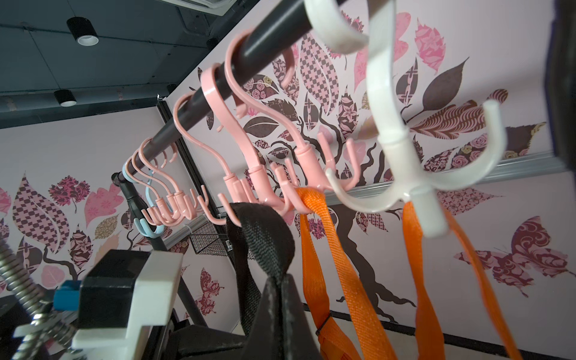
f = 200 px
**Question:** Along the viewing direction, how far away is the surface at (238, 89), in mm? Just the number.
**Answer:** 125

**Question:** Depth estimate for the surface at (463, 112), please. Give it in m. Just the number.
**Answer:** 0.408

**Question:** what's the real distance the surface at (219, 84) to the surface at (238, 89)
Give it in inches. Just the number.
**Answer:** 1.0

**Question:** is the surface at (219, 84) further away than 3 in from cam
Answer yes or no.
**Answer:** yes

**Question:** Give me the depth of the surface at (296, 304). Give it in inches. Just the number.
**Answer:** 3.0

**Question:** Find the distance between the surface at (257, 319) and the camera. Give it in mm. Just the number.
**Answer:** 70

